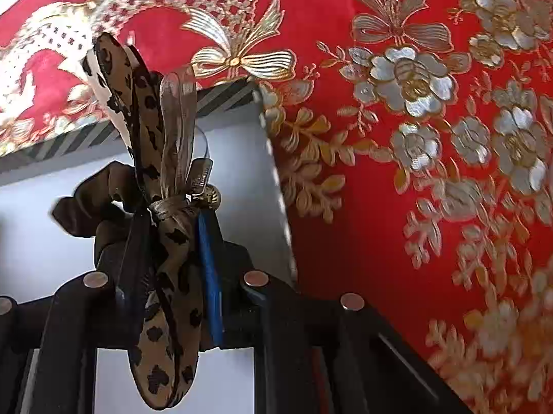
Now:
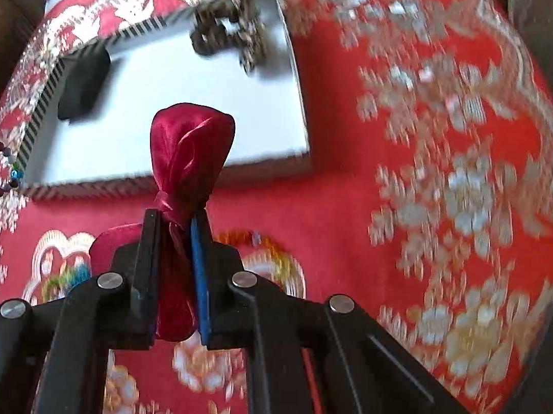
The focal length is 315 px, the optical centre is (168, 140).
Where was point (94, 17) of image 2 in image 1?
out of view
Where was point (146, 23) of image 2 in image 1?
[6, 159]
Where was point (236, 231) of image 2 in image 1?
out of view
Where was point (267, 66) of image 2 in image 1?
hidden
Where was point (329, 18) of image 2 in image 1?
[384, 161]
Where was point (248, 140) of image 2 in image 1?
out of view
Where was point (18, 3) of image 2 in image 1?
out of view
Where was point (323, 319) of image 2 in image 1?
on the gripper
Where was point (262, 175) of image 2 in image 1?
out of view
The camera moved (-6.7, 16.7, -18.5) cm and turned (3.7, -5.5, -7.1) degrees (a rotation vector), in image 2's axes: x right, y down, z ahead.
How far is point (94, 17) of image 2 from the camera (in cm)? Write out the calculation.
Same point in image 1: out of view, so can't triangulate
Estimated depth ~ 52.3 cm
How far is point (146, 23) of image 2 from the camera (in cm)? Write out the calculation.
Same point in image 1: (6, 159)
Lens distortion: too large to triangulate
Estimated depth ~ 39.3 cm
